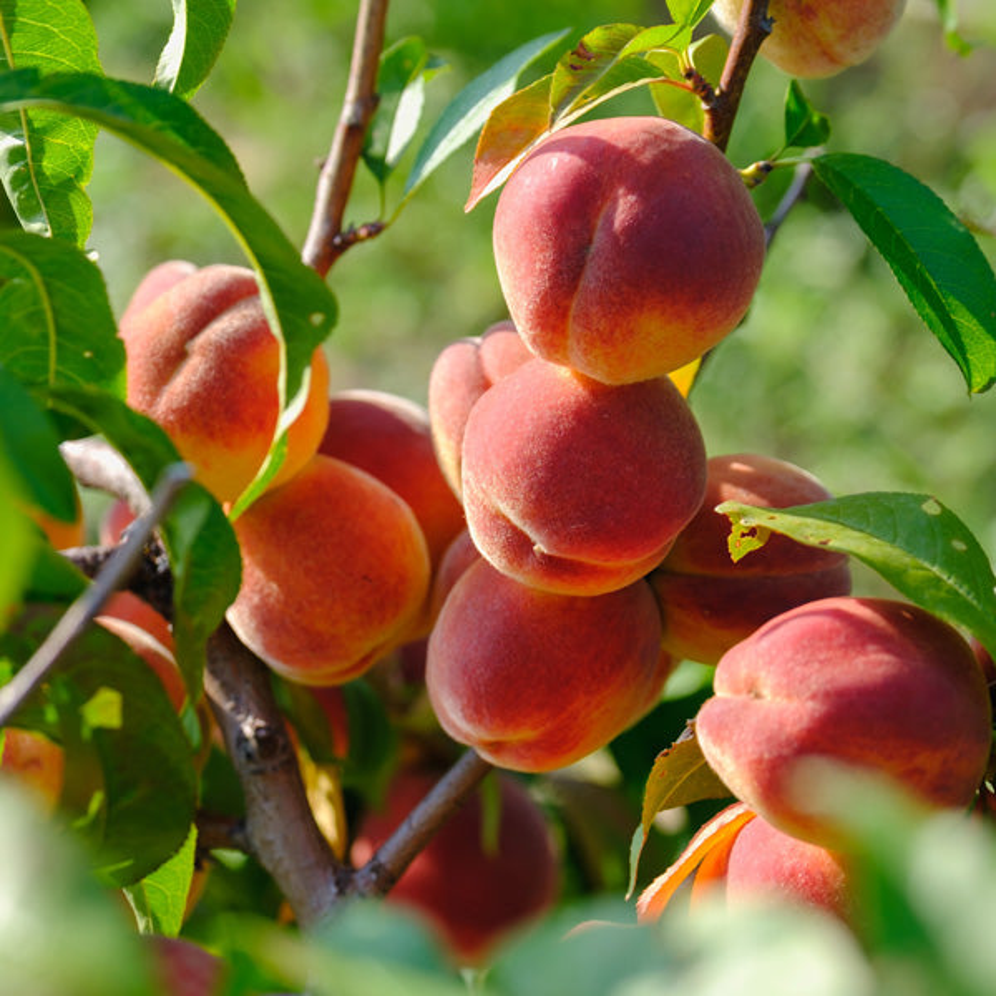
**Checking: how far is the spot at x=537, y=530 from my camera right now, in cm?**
50.9 cm

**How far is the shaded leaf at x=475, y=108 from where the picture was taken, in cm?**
60.5 cm

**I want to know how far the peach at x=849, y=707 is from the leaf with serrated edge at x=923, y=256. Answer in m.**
0.143 m

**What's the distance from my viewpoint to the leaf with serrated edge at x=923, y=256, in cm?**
53.0 cm

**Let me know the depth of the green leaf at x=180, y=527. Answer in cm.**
44.9 cm

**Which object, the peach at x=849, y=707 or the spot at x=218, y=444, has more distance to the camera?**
the spot at x=218, y=444

